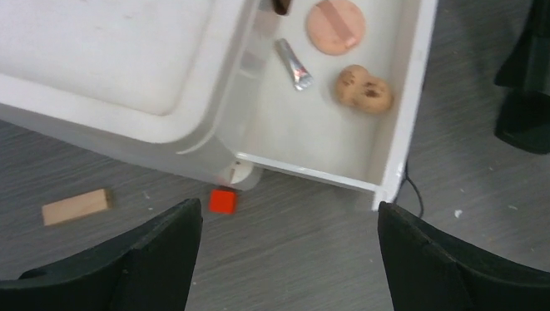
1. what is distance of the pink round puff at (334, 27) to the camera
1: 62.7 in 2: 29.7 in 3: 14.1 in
3
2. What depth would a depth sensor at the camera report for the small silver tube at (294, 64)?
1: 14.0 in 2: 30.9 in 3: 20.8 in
1
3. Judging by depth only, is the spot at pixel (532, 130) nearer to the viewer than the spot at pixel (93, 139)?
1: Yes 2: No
2
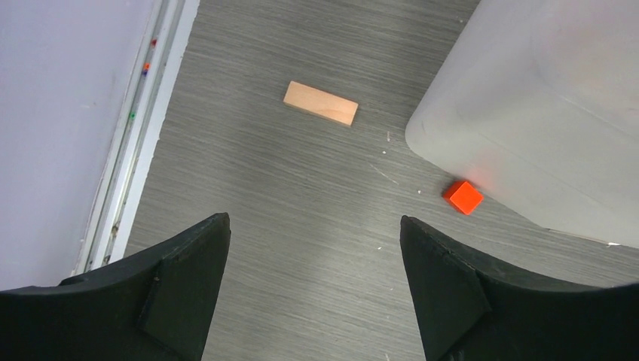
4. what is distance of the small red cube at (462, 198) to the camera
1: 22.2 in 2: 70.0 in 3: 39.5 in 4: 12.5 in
4
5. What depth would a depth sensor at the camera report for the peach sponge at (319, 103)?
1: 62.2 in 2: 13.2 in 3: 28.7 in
2
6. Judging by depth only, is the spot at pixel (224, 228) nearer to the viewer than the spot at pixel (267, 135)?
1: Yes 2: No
1
